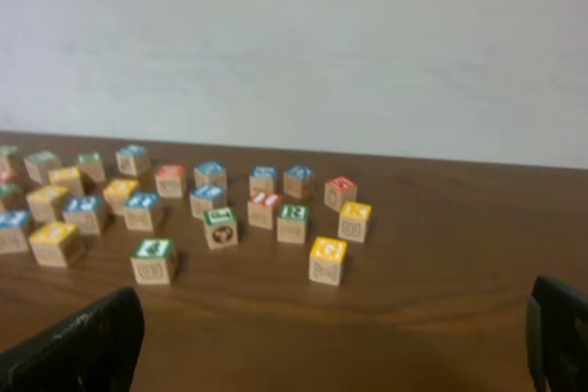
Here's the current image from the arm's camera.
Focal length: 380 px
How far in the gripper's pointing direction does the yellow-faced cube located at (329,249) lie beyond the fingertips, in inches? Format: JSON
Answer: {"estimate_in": 8.8}
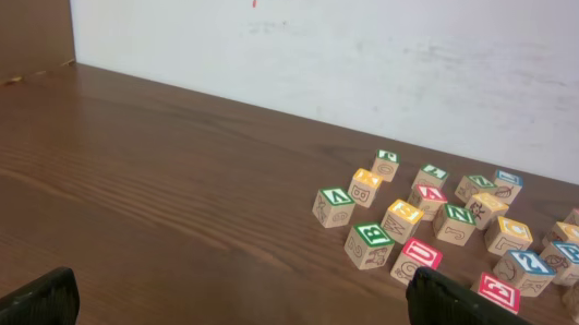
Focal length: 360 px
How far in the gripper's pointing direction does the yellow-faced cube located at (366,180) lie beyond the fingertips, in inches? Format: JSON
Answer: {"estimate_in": 11.4}
